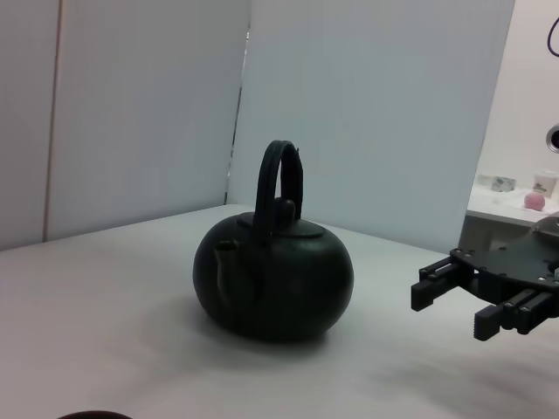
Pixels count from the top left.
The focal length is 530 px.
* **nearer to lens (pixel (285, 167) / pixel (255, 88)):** pixel (285, 167)
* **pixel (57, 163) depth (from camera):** 0.579 meters
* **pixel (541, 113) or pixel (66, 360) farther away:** pixel (541, 113)
